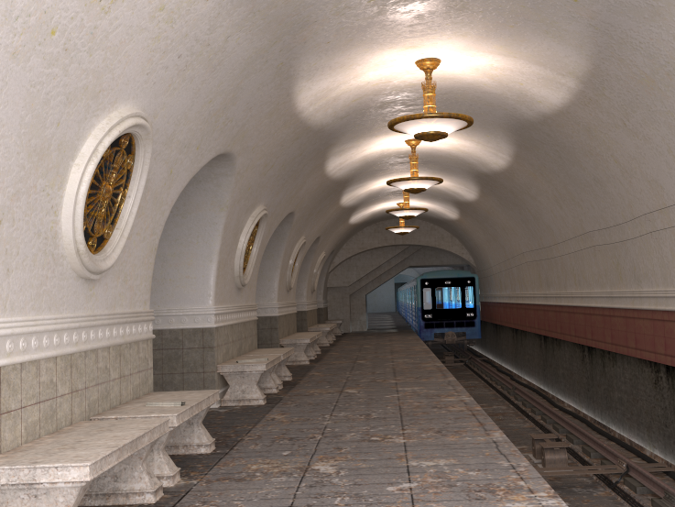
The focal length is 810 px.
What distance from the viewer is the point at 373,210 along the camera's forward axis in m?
24.3

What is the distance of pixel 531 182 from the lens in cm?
1413

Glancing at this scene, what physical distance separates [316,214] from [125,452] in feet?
42.4

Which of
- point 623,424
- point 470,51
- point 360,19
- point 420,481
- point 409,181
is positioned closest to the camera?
point 420,481

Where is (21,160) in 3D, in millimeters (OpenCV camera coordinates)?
(-1723, -507, 4549)

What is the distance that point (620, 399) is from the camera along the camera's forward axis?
40.5ft

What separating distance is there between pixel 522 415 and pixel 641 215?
6.73 meters

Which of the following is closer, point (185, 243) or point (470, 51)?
point (470, 51)

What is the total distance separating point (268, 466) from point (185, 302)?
4165 millimetres

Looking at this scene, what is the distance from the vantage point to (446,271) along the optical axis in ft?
92.2

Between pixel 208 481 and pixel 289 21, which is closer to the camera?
pixel 208 481

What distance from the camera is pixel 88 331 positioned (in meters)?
5.86

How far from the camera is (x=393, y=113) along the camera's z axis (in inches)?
471

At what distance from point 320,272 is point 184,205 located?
15635 mm

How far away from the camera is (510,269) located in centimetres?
2137

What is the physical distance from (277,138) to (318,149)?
2.31m

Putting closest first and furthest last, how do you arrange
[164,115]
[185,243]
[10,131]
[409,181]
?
[10,131]
[164,115]
[185,243]
[409,181]

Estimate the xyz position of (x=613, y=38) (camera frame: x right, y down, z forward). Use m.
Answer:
(2.54, -1.99, 7.31)

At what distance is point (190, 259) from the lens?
10.1 m

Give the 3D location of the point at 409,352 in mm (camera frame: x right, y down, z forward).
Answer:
(1629, 2221, 18231)

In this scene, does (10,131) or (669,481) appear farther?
(669,481)

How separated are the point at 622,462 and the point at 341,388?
392 centimetres

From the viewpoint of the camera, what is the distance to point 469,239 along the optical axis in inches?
1026
